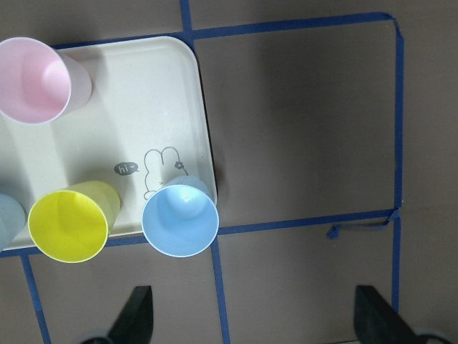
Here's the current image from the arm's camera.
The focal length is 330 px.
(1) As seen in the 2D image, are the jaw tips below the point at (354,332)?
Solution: no
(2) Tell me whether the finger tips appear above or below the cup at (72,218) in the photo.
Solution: below
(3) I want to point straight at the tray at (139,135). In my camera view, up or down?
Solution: up
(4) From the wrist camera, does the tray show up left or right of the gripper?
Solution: left
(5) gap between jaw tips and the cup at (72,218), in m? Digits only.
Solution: 0.291
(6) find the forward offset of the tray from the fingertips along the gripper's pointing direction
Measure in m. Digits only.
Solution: 0.239
